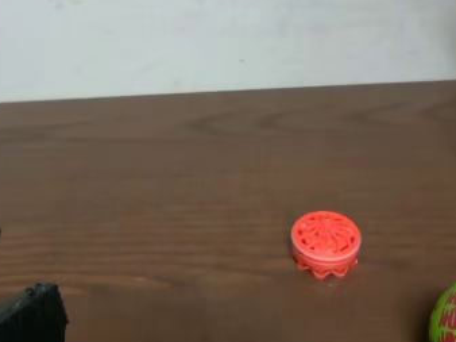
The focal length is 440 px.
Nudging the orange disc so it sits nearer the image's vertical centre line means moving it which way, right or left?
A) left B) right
A
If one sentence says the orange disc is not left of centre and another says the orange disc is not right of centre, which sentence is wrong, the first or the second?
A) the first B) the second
B
